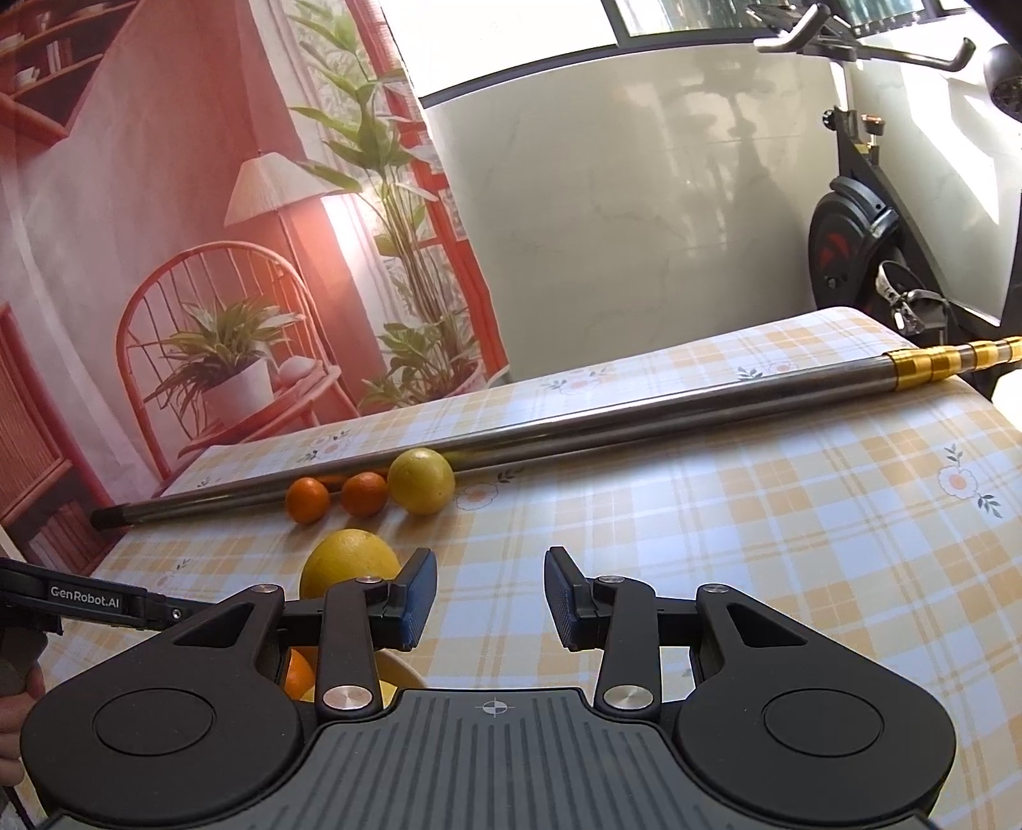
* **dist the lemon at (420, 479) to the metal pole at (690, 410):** 7.4 inches
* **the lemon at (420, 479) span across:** 1.8 inches
